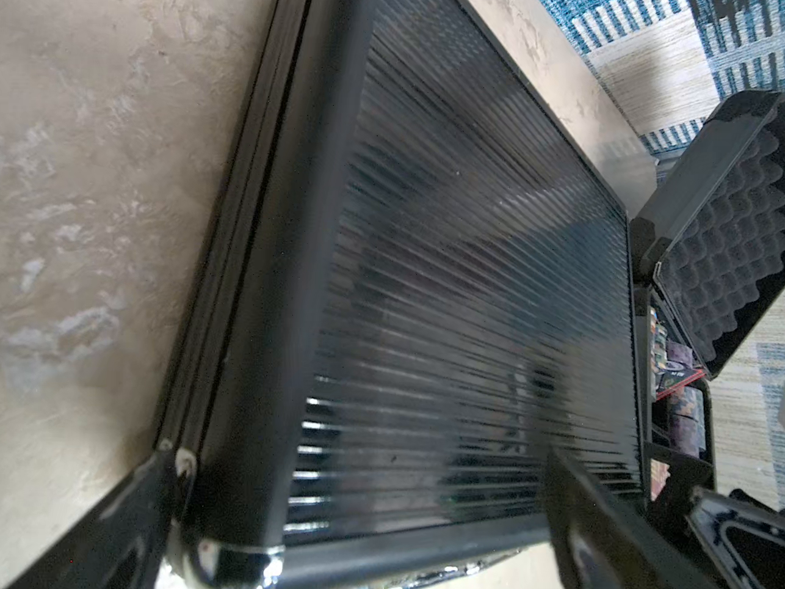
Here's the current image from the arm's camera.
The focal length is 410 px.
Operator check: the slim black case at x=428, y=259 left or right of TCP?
right
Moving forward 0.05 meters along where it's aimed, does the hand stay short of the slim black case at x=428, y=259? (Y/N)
Y
